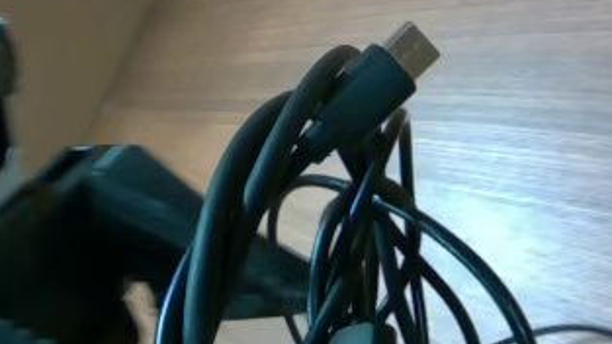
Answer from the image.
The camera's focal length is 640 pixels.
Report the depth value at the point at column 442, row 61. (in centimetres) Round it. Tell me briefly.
Its depth is about 48 centimeters.

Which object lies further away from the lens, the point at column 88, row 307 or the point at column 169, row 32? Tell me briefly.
It's the point at column 169, row 32.

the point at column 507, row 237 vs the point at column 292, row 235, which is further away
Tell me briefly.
Looks like the point at column 292, row 235.

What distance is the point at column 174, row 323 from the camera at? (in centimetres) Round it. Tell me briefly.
That's 8 centimeters.

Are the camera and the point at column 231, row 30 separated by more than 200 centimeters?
No

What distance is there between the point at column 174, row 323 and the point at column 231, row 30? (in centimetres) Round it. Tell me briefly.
Roughly 68 centimeters in a straight line.

